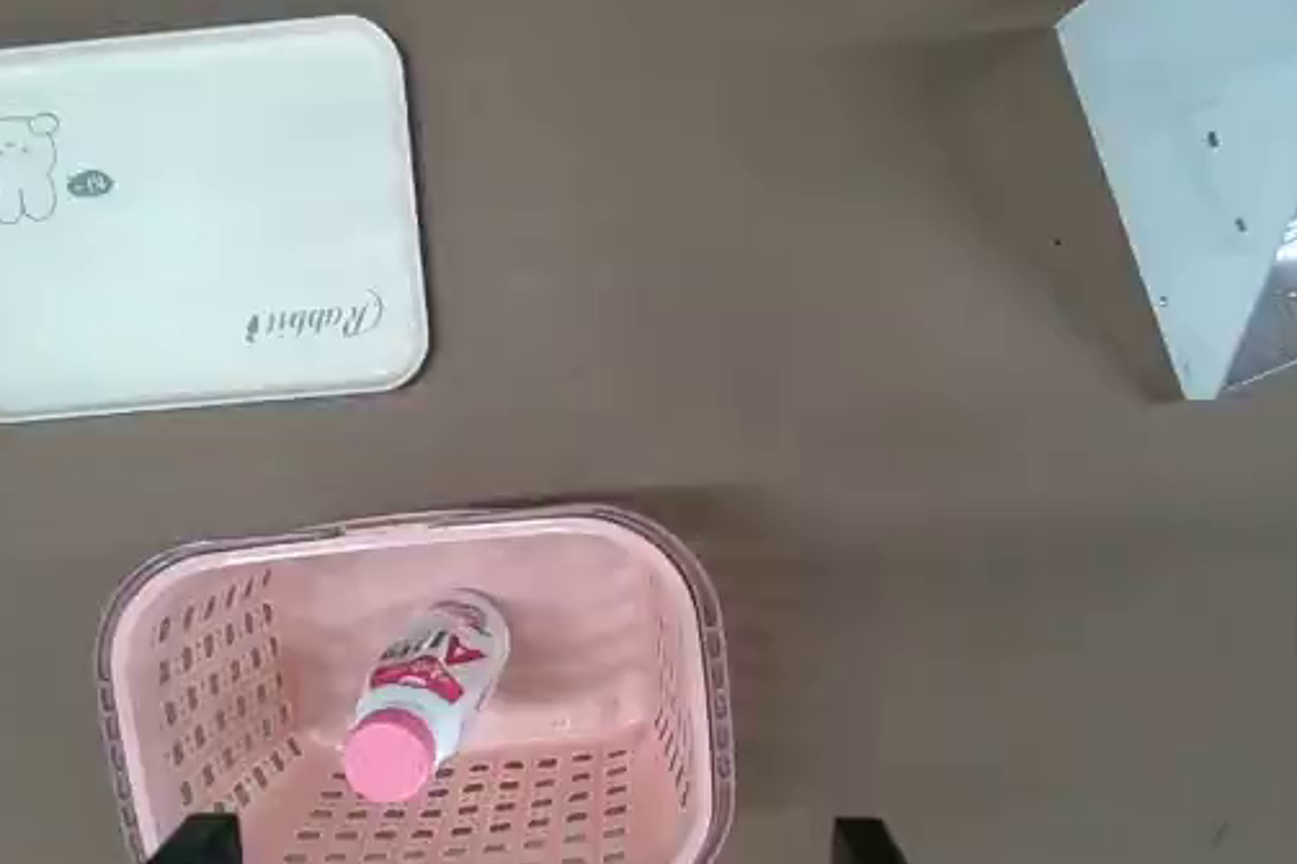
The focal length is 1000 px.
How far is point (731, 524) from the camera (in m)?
0.629
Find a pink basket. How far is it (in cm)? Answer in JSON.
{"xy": [584, 795], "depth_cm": 58.4}
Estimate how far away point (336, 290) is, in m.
0.613
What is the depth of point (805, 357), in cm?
61.4
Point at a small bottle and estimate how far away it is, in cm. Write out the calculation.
Pixel: (434, 674)
Edges: (374, 665), (466, 723)
Apparent size = √((466 - 374)² + (723 - 665)²) = 109 px
Physical size ≈ 5.3 cm
Distance from the camera = focal length · physical size / apparent size = 1000 · 5.3 / 109 = 48.6 cm
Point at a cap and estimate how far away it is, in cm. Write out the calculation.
Pixel: (390, 756)
Edges: (389, 710), (389, 803)
Apparent size = 803 - 710 = 93 px
Physical size ≈ 4.1 cm
Distance from the camera = focal length · physical size / apparent size = 1000 · 4.1 / 93 = 44.1 cm
